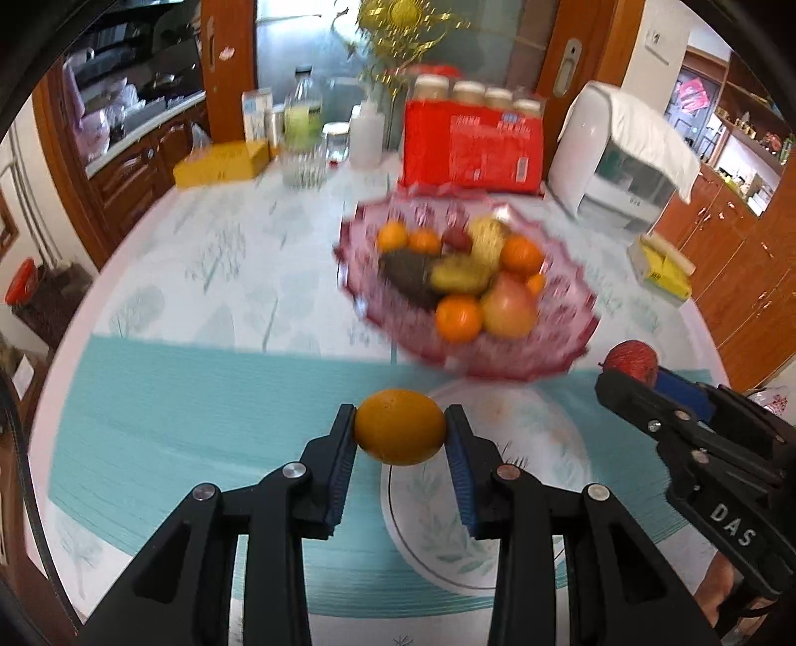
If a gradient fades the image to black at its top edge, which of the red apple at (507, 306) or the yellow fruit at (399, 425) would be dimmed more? the red apple
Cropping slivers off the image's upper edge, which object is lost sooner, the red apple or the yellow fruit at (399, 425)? the red apple
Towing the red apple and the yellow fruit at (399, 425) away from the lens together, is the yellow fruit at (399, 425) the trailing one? yes
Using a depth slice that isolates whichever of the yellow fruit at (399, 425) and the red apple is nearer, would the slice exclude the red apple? yes
